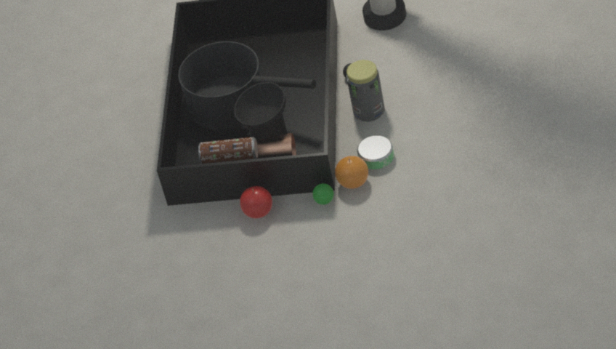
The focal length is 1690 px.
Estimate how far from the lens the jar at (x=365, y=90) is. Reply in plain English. The jar at (x=365, y=90) sits about 4.01 m away.
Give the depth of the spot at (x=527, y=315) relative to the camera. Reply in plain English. Its depth is about 3.60 m.
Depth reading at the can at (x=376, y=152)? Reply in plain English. That's 3.97 m.
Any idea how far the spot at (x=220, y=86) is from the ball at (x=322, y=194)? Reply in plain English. The distance is about 0.52 m.
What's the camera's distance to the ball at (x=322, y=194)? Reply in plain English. It's roughly 3.89 m from the lens.
